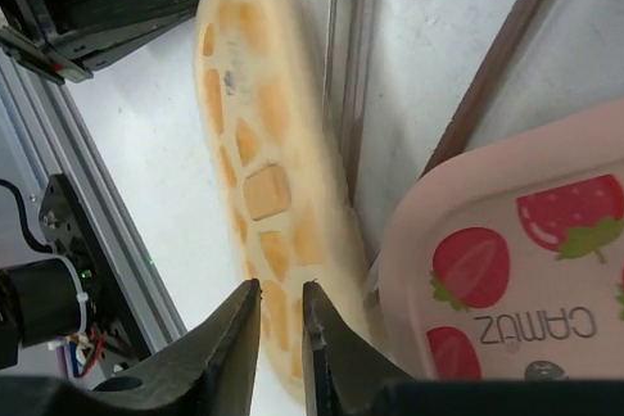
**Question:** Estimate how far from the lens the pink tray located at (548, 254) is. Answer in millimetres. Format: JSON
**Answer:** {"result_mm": 111}

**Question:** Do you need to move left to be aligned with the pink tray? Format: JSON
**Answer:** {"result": false}

